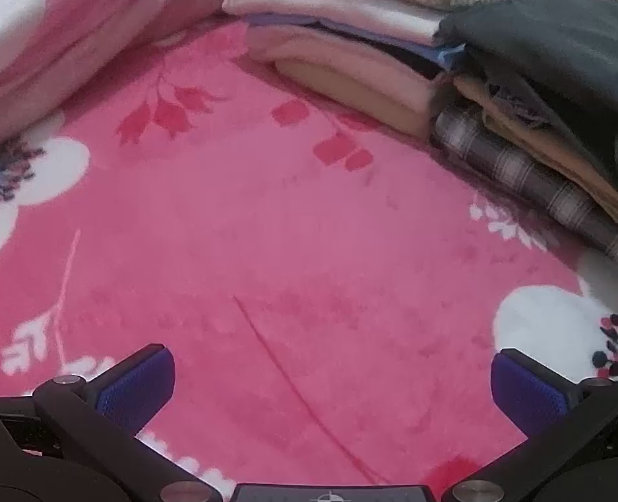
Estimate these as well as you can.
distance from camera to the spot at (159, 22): 609 millimetres
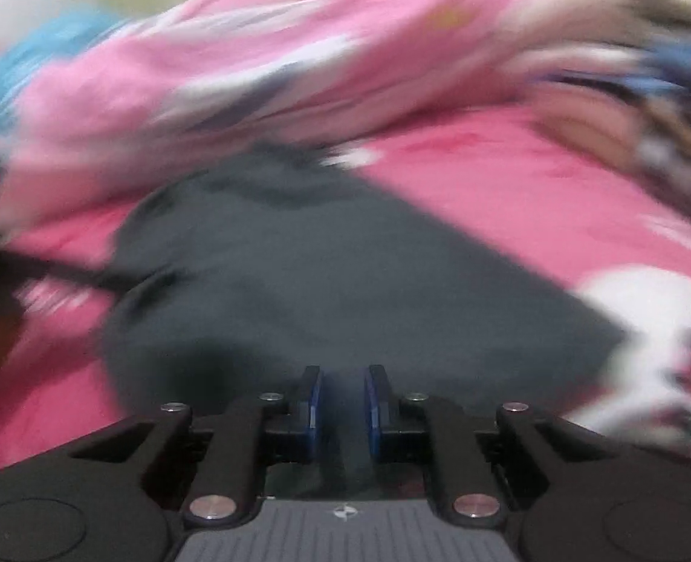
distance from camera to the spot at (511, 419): 87 millimetres
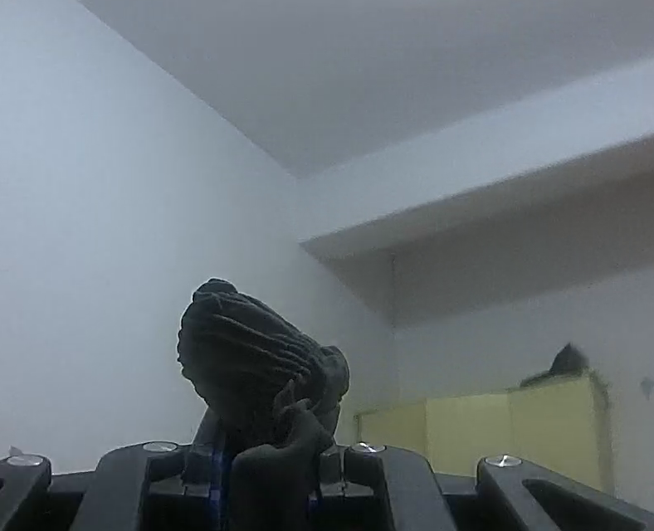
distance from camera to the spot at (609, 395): 2367 millimetres
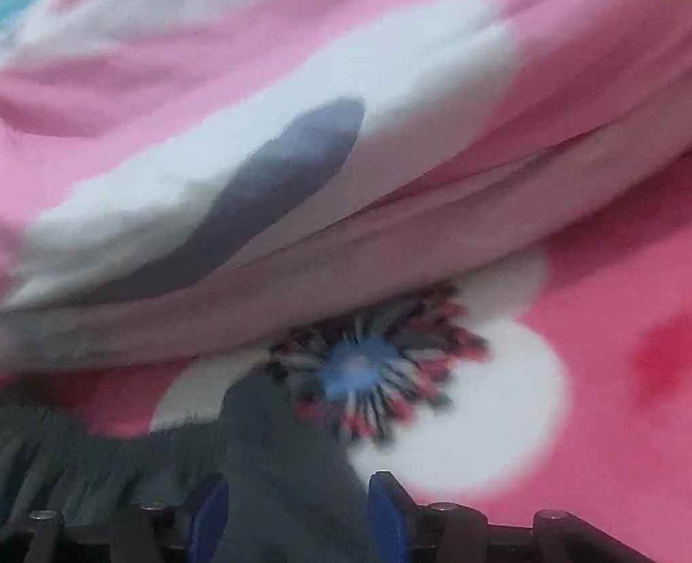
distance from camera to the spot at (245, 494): 172 millimetres
